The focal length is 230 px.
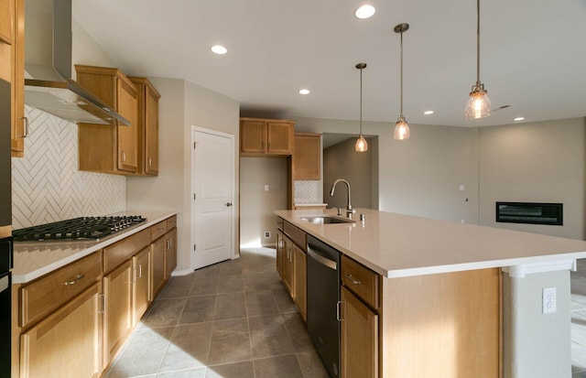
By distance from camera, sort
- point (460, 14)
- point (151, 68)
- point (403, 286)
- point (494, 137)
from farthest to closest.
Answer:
point (494, 137) → point (151, 68) → point (460, 14) → point (403, 286)

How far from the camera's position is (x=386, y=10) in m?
1.97

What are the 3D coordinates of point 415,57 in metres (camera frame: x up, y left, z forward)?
(1.53, -1.41, 2.72)

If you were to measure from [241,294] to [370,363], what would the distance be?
1.94 meters

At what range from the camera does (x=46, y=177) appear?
1.81 m

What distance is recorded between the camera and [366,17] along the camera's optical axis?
6.74 ft

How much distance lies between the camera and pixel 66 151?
2025 millimetres

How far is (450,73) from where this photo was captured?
3131 millimetres

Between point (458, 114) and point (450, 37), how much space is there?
3.22 meters

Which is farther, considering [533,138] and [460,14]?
[533,138]

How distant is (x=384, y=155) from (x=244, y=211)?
3452 millimetres

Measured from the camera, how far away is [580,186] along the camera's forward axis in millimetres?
4980

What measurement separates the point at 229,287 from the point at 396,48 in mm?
3308

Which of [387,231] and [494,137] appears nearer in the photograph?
[387,231]

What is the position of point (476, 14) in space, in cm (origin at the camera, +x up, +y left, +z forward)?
(150, -157, 201)

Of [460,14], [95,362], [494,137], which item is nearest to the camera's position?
[95,362]

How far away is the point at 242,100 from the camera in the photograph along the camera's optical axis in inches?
160

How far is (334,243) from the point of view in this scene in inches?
50.7

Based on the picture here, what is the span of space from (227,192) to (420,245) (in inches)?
127

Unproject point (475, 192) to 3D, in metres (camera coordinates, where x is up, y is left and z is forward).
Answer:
(-0.09, -4.58, 5.89)

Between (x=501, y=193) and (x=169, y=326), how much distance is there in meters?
7.15

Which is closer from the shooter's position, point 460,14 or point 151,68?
point 460,14

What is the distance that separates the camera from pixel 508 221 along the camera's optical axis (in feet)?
18.3
